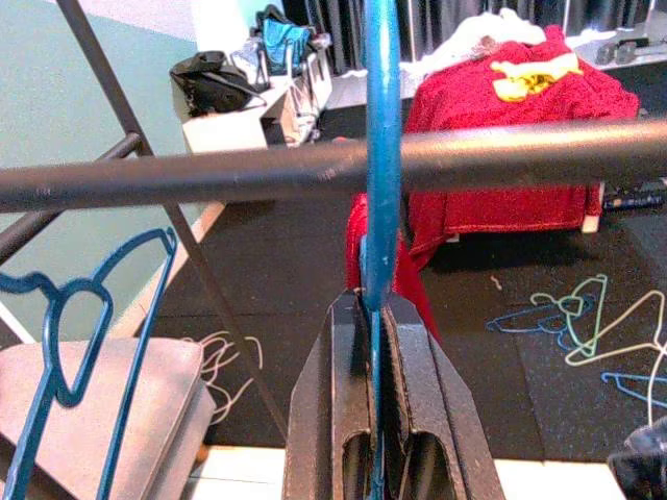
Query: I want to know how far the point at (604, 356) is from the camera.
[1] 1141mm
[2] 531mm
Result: 1
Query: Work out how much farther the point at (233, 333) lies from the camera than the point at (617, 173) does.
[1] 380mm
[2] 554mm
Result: 2
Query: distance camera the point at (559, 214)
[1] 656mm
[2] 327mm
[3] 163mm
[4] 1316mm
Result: 4
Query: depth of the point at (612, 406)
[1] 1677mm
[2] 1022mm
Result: 2
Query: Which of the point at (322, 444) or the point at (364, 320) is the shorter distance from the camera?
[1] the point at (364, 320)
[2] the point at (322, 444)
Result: 2
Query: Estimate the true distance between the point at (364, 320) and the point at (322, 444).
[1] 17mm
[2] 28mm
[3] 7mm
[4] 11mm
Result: 2
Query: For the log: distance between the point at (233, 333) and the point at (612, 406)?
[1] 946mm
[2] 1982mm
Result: 1
